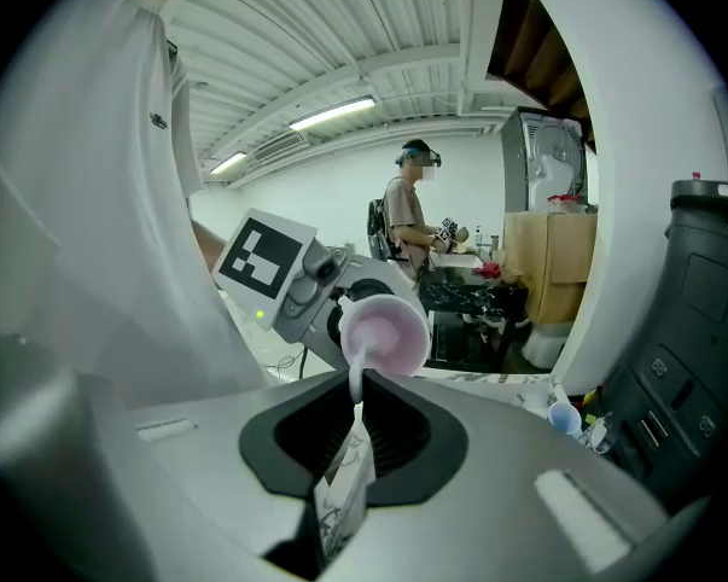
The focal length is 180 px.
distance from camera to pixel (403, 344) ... 6.4 in
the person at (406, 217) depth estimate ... 41.4 in
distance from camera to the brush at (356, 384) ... 4.0 in
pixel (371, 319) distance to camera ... 6.5 in
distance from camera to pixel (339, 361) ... 6.5 in
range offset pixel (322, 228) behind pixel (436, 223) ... 29.6 in
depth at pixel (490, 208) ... 91.2 in
